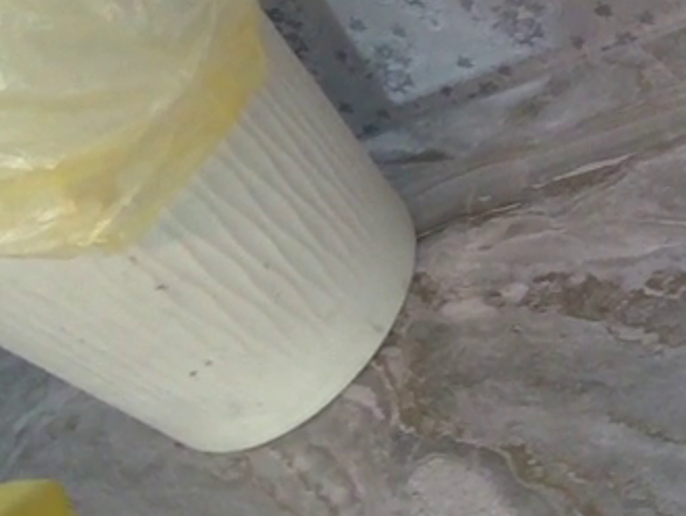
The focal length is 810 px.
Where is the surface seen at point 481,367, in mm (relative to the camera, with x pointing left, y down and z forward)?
(-76, 59, 437)

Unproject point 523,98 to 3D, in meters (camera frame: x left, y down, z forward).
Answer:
(-0.129, -0.115, 0.565)

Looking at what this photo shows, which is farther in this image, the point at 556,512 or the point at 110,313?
the point at 110,313

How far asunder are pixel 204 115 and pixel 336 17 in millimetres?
279

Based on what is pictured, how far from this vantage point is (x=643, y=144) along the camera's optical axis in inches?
18.21

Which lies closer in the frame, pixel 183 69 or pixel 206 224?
pixel 183 69

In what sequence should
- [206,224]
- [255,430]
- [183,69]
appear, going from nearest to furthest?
[183,69] < [206,224] < [255,430]

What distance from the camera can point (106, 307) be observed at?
41.4cm

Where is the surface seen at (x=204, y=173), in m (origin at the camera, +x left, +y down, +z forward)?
(0.064, -0.040, 0.391)

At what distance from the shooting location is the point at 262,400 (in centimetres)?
48.1

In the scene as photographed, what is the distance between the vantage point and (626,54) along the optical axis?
52.3 centimetres

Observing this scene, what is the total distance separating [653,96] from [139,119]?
31.2 centimetres

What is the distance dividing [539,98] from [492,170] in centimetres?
6.8

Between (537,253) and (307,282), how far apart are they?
0.436 feet

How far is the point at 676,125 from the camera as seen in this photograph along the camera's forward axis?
17.91 inches

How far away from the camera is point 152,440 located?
0.58 meters

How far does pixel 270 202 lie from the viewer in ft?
1.40

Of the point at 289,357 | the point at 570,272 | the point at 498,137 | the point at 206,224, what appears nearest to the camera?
the point at 206,224

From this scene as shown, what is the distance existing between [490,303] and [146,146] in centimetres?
21.2

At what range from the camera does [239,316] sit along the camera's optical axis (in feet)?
1.44

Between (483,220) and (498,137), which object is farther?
(498,137)

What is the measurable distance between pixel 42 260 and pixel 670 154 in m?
0.33

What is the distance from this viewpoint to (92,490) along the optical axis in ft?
1.93
